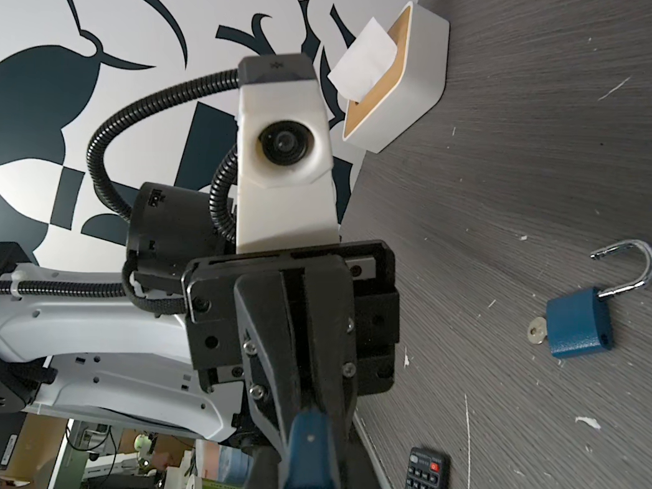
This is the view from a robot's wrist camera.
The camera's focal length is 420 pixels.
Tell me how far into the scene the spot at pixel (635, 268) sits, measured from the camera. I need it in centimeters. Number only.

26.0

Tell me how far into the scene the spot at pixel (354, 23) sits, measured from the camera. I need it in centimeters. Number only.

72.2

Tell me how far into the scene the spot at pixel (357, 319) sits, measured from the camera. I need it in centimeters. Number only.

20.5

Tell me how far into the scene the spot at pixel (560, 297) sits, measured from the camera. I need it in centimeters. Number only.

28.8

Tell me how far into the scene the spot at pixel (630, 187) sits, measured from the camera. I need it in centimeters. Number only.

27.4

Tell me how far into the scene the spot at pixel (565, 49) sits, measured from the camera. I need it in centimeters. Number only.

35.4

